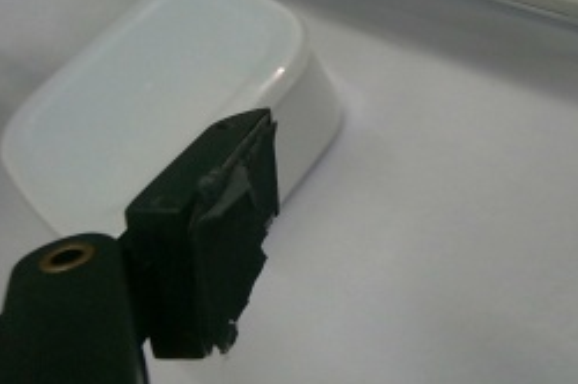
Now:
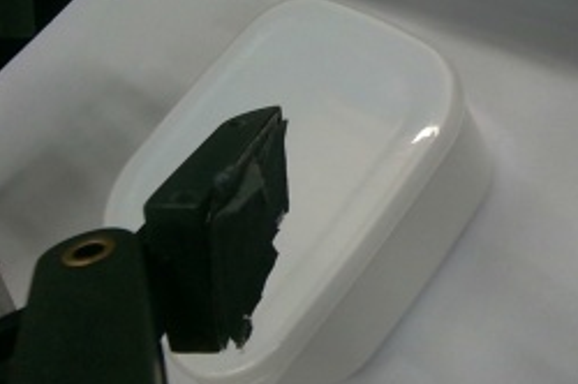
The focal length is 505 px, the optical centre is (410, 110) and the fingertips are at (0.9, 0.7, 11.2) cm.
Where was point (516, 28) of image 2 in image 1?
[375, 15]
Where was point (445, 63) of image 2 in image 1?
[296, 22]
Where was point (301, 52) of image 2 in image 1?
[186, 15]
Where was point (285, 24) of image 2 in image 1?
out of view
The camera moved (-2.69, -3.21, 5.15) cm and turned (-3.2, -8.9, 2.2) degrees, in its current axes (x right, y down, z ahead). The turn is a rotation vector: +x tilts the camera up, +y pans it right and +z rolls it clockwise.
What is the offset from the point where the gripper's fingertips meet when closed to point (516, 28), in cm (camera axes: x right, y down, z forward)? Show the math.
Match in image 1: (375, 15)
Lens distortion: small
Corrected for the turn = (375, 15) rotated by (3.2, 8.9, -2.2) degrees = (449, -15)
Disparity in x = 449 - 516 = -67 px
Pixels from centre = 449 - 410 = 39 px
Depth = (focal length · move right - pixels from centre · move ahead) / disparity = (505 · (-2.69) - 39 · 5.15) / (-67) = (-1358.45 - 200.85) / (-67) = -1559.3 / (-67) = 23.3 cm
Right of the camera = (x - centre x) · depth / focal length = (516 - 410) · 23.3 / 505 = 4.9 cm
Down from the camera = (y - centre y) · depth / focal length = (28 - 110) · 23.3 / 505 = -3.8 cm
From the fingertips = (right, down, depth) - fingertips = (4.9, -3.8, 23.3) - (0.9, 0.7, 11.2) = (4.0, -4.5, 12.1) cm
Is that point where the fingertips would close? no
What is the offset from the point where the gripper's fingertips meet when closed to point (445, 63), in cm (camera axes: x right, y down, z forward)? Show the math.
Match in image 1: (296, 22)
Lens distortion: small
Corrected for the turn = (296, 22) rotated by (3.2, 8.9, -2.2) degrees = (372, -2)
Disparity in x = 372 - 445 = -73 px
Pixels from centre = 372 - 410 = -38 px
Depth = (focal length · move right - pixels from centre · move ahead) / disparity = (505 · (-2.69) - (-38) · 5.15) / (-73) = (-1358.45 - (-195.7)) / (-73) = -1162.75 / (-73) = 15.9 cm
Right of the camera = (x - centre x) · depth / focal length = (445 - 410) · 15.9 / 505 = 1.1 cm
Down from the camera = (y - centre y) · depth / focal length = (63 - 110) · 15.9 / 505 = -1.5 cm
From the fingertips = (right, down, depth) - fingertips = (1.1, -1.5, 15.9) - (0.9, 0.7, 11.2) = (0.2, -2.2, 4.7) cm
Is that point where the fingertips would close? no
